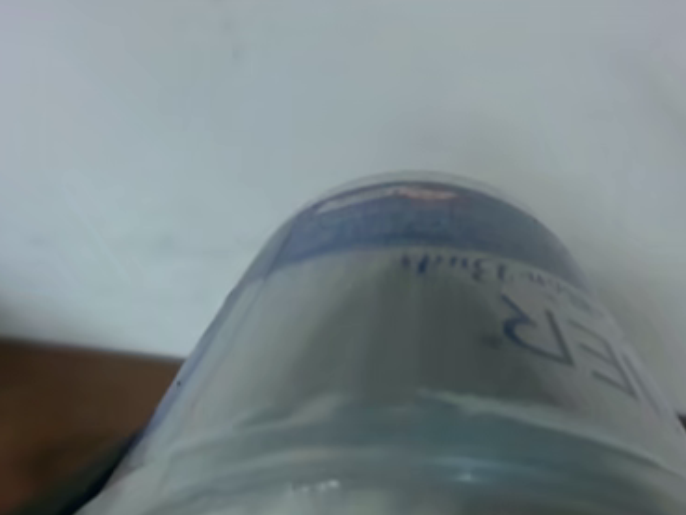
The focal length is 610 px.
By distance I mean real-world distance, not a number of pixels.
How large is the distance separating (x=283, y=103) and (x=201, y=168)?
7.6 cm

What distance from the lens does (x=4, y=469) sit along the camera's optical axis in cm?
49.0

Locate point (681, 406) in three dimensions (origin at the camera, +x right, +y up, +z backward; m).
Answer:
(0.263, -0.116, -0.441)

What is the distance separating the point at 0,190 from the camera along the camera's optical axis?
423 millimetres

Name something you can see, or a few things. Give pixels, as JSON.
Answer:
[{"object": "jar", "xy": [411, 415]}]

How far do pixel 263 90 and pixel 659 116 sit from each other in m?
0.194

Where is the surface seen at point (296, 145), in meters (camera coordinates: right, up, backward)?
(-0.024, 0.061, -0.334)

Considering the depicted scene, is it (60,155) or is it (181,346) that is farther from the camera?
(181,346)

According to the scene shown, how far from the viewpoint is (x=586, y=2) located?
243 millimetres

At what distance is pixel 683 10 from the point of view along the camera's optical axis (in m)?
0.236

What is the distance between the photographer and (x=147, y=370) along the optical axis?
1.764ft

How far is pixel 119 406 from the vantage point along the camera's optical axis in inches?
20.37

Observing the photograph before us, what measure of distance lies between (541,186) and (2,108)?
30.8cm

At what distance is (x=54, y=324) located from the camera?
1.789 ft

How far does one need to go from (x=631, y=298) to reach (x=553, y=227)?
0.082 meters

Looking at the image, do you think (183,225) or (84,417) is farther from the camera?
(84,417)

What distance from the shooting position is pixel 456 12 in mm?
259

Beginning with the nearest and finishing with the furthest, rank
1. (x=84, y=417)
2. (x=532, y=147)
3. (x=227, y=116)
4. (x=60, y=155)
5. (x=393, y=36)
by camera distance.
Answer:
(x=393, y=36) < (x=532, y=147) < (x=227, y=116) < (x=60, y=155) < (x=84, y=417)
